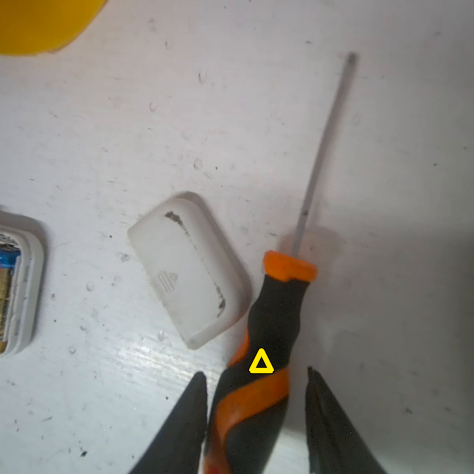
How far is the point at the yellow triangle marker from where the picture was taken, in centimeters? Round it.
9 cm.
